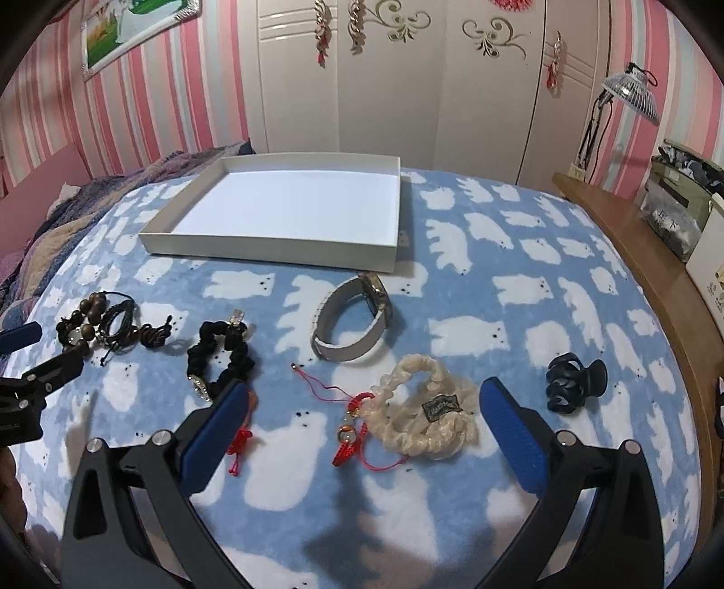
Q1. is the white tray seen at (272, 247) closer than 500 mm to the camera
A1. yes

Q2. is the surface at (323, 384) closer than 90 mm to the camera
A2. no

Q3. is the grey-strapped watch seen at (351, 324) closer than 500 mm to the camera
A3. yes

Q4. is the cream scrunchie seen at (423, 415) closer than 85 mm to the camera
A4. no

